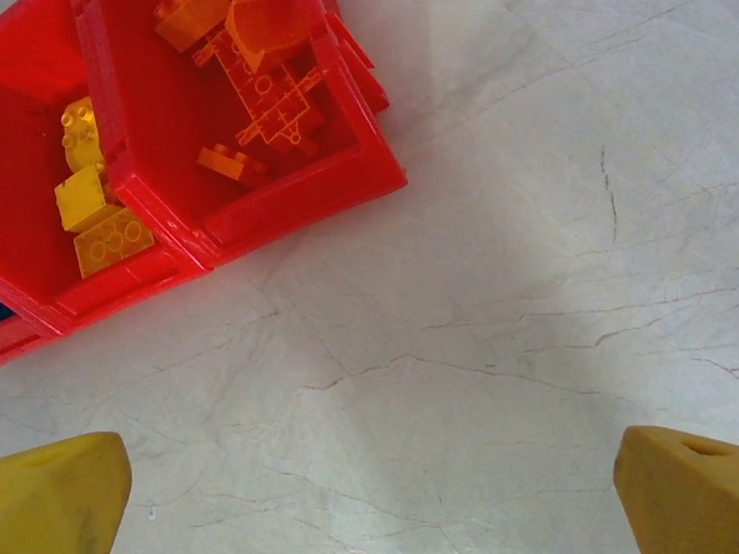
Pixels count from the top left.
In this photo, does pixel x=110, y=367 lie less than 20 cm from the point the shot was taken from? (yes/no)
No

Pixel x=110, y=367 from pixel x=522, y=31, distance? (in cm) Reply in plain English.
My estimate is 32.9 cm.

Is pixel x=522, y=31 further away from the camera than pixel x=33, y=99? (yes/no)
No

